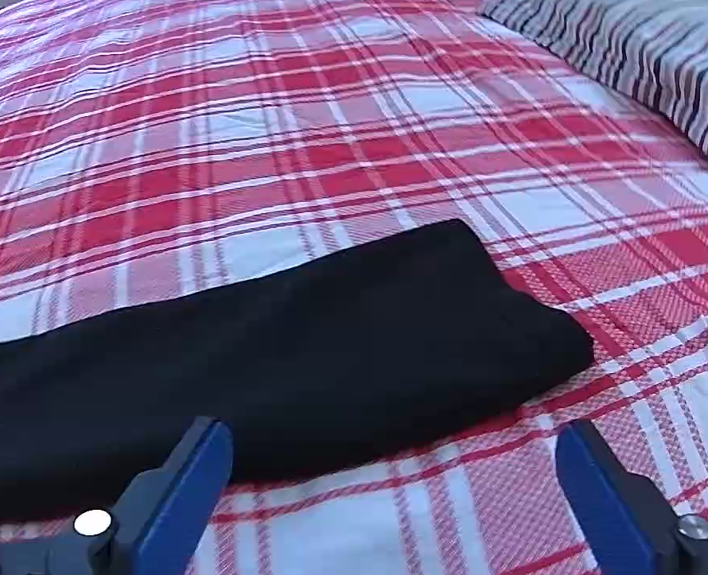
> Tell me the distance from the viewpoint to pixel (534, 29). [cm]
Approx. 47.9 cm
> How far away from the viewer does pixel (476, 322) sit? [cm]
Approx. 20.1 cm
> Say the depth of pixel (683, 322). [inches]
Approx. 7.5 in
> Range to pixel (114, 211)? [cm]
Approx. 30.1 cm
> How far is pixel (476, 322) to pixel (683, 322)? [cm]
Approx. 10.2 cm
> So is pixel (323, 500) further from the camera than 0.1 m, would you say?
Yes
